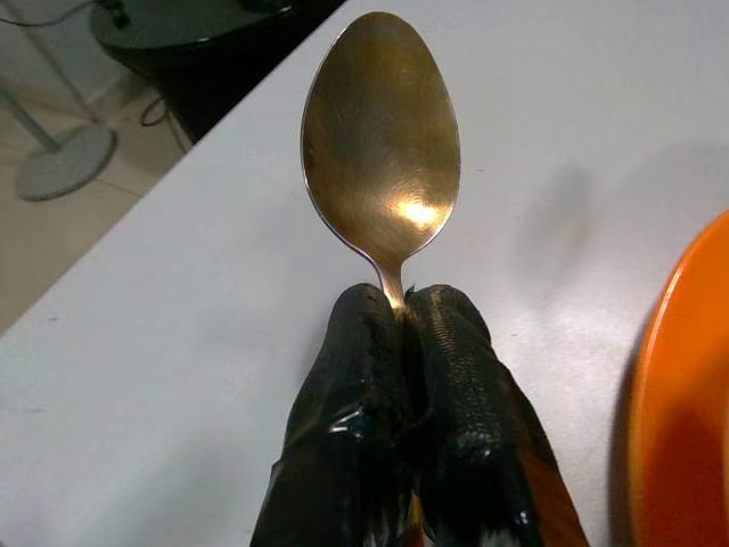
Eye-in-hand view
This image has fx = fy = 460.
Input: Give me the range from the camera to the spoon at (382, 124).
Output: 4.5 in.
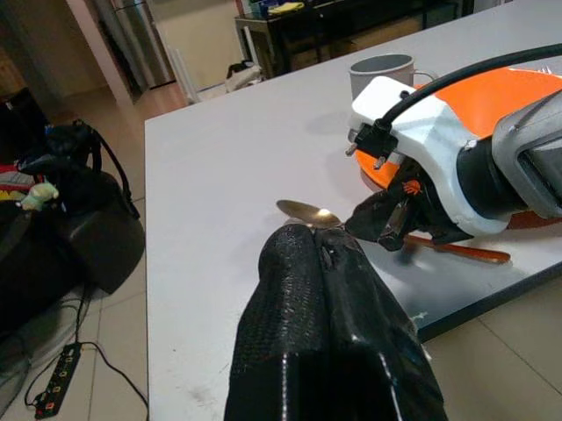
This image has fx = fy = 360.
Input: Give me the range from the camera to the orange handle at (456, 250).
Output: 10.7 in.
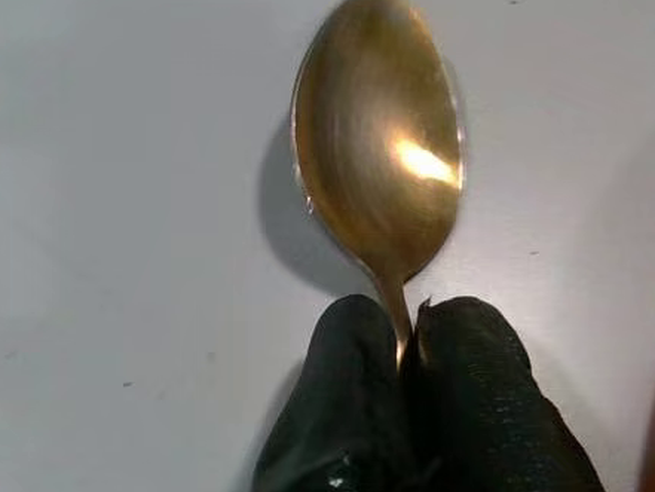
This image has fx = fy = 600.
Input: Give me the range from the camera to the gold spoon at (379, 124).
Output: 4.3 in.
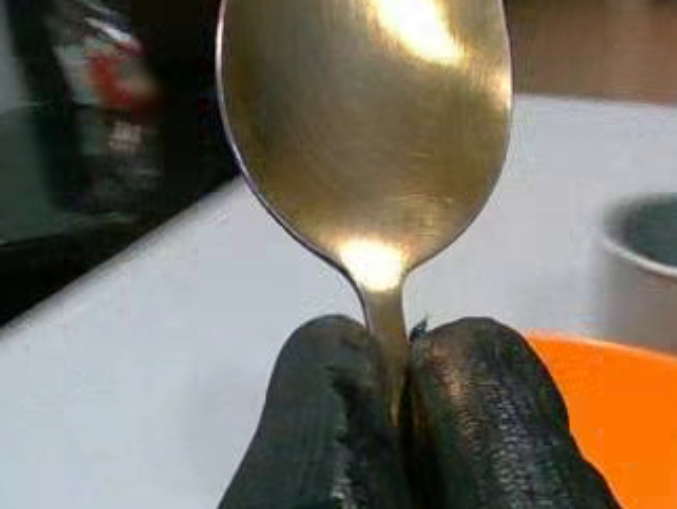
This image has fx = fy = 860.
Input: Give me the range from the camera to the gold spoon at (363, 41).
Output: 4.5 in.
